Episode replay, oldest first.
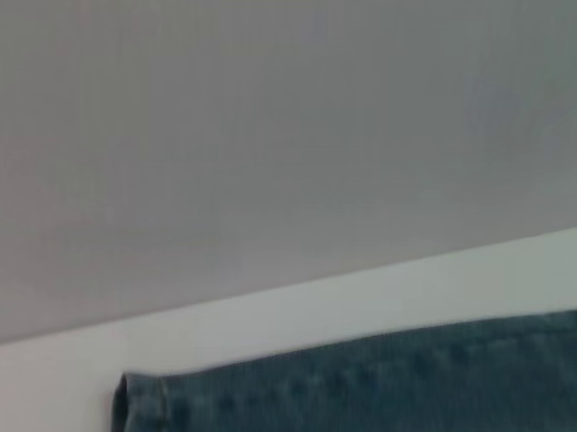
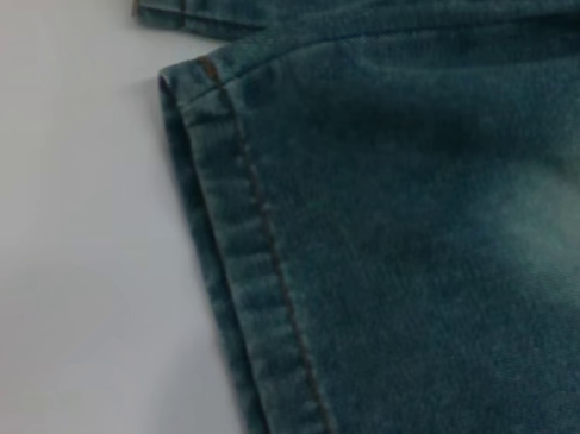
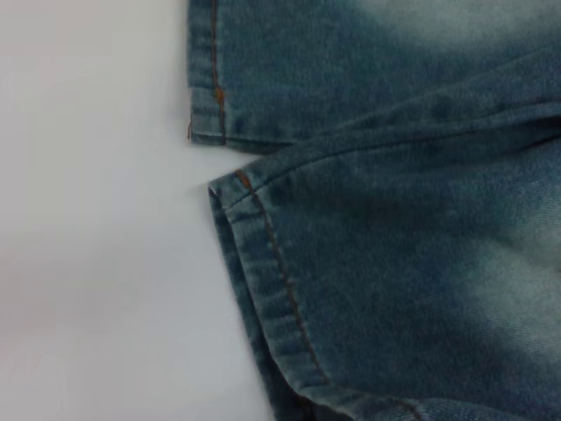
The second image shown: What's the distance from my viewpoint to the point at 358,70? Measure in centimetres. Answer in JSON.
{"value_cm": 24.6}
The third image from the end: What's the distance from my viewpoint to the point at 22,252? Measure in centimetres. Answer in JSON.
{"value_cm": 35.6}
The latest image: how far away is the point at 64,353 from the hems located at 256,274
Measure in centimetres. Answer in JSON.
{"value_cm": 9.4}
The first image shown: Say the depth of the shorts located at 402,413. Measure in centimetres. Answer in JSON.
{"value_cm": 36.4}
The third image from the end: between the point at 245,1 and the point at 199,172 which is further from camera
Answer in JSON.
{"value": "point at 199,172"}
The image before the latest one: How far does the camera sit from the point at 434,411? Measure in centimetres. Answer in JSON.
{"value_cm": 22.3}
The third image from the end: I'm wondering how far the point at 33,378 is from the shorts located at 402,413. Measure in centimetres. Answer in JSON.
{"value_cm": 17.8}
